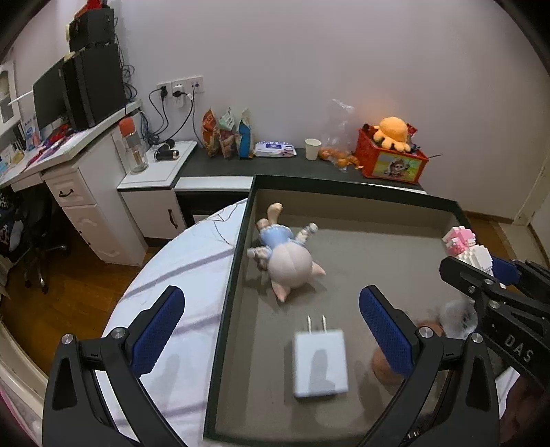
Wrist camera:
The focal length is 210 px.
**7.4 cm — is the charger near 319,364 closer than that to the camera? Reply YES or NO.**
NO

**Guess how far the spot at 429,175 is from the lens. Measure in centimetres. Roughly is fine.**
109 cm

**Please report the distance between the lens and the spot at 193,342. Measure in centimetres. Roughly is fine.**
16 cm

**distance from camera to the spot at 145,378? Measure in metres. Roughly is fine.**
0.13 m

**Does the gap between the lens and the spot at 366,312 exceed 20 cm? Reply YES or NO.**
NO

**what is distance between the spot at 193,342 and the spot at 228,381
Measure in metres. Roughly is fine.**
0.05 m

